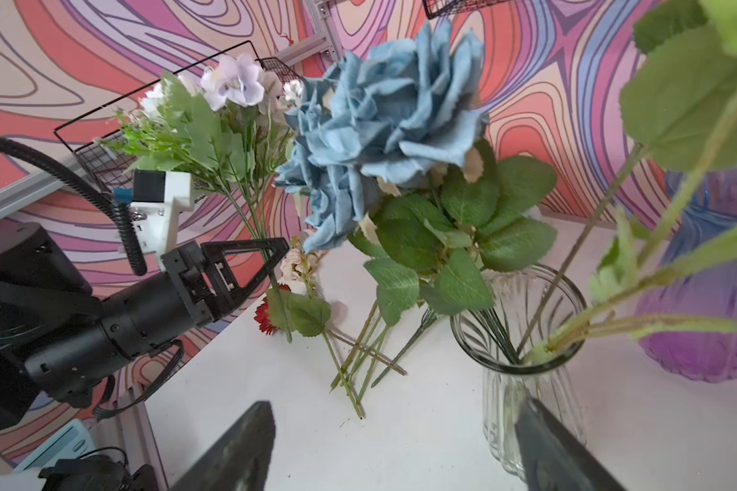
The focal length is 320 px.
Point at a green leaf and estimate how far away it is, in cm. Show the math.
Pixel: (522, 241)
Endpoints: (509, 224), (528, 265)
Span in pixels = √((528 − 509)² + (265 − 224)²) = 45 px
Physical span ≈ 2.7 cm
Depth = focal length × physical span ÷ span in pixels = 320 × 2.7 ÷ 45 = 19.2 cm
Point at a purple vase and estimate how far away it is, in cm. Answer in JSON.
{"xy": [694, 350], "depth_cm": 32.8}
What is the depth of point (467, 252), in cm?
18.8
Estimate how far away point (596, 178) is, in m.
0.56
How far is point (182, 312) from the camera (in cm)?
27.6
